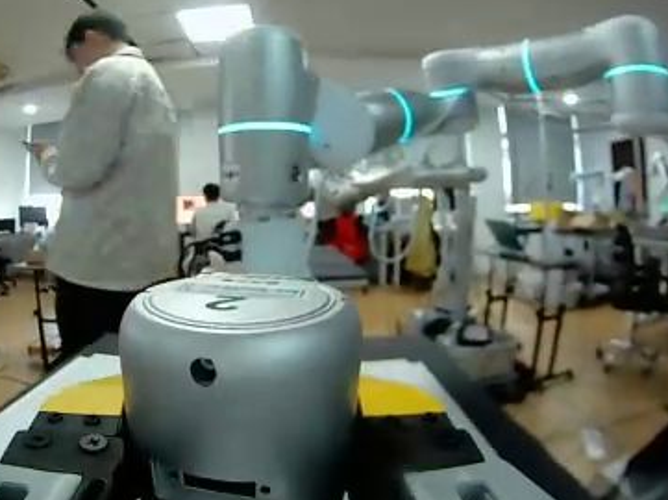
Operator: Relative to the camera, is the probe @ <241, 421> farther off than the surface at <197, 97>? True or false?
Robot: false
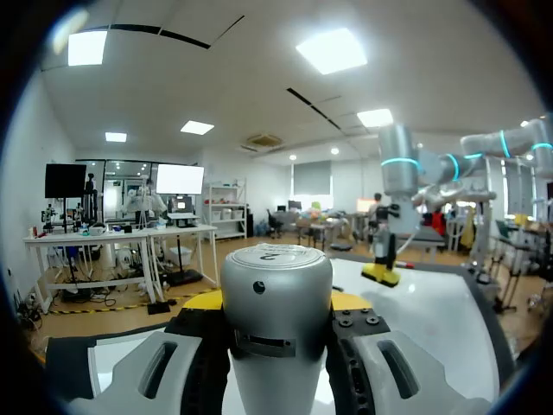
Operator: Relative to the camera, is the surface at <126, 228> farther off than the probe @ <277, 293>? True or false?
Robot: true
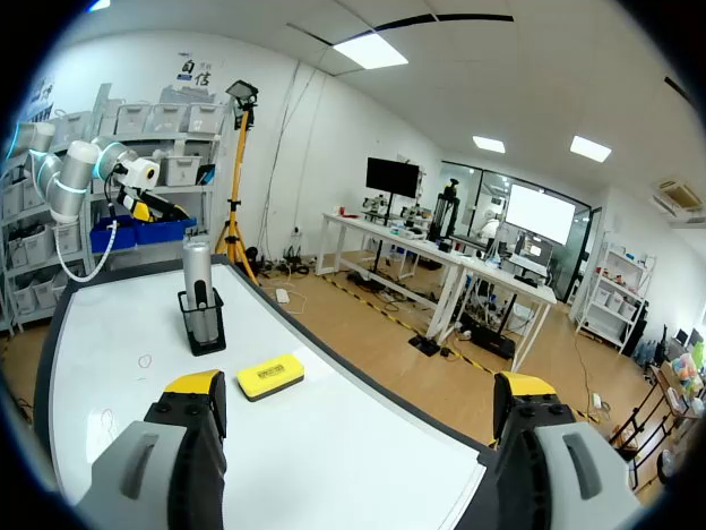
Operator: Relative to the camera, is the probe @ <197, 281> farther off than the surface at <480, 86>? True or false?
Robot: false
